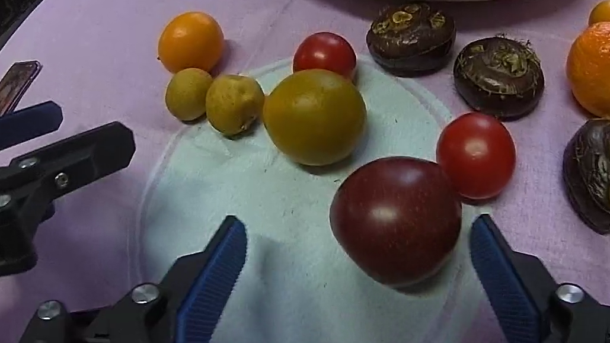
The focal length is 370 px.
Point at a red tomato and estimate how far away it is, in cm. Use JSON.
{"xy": [474, 147], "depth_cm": 12.2}
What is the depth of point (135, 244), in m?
0.137
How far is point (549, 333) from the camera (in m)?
0.061
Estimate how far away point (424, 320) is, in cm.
11.0
